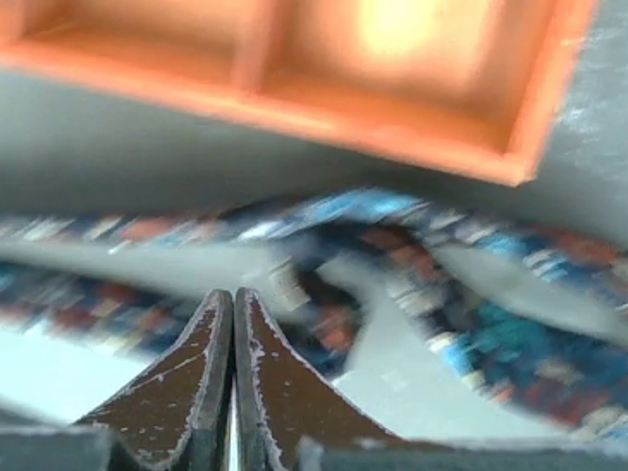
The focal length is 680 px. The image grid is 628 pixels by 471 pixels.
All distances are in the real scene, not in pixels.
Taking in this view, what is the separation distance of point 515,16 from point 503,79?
0.070 ft

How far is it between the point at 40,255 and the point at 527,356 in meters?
0.217

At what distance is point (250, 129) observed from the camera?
10.60 inches

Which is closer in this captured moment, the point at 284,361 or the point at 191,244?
the point at 284,361

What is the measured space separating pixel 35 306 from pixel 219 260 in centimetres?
8.8

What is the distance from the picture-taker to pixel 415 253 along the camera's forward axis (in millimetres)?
251

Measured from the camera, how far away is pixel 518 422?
0.304 metres

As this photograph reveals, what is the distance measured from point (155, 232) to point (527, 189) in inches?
5.79

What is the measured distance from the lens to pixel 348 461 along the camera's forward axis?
3.3 cm

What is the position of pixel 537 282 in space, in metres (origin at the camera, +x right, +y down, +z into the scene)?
(0.088, 0.018, 0.276)

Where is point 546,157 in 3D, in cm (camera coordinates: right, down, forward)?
(8.5, -2.9, 25.5)

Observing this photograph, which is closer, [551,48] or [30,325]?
[551,48]

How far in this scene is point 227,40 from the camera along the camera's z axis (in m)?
0.252

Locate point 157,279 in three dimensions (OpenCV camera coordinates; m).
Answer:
(-0.072, 0.020, 0.306)

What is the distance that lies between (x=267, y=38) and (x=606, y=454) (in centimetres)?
19.7

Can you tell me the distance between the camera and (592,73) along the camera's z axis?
24.1 centimetres

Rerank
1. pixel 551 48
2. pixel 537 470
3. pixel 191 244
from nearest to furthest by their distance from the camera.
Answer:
pixel 537 470 → pixel 551 48 → pixel 191 244

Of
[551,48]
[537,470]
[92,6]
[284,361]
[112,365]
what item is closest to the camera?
[537,470]

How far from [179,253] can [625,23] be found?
19.4cm

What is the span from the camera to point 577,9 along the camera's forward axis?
191mm

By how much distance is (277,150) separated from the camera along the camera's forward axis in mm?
271

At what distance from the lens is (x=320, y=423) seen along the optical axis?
7.9cm
